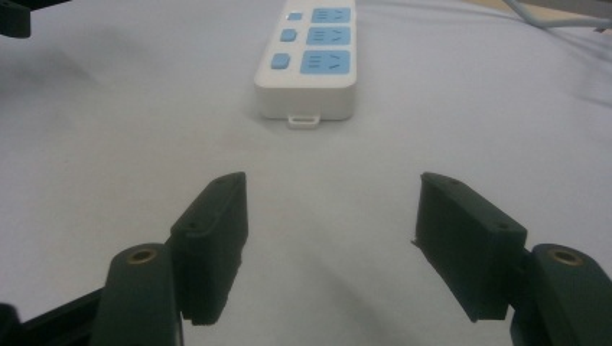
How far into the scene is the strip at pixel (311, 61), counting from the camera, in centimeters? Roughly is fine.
23 cm
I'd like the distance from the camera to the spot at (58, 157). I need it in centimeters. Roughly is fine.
22 cm
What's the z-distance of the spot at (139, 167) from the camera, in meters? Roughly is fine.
0.21 m
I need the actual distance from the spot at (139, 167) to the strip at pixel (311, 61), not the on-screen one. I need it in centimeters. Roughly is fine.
14 cm
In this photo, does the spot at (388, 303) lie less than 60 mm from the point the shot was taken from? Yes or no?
no
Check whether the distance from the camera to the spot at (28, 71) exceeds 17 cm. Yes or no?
yes
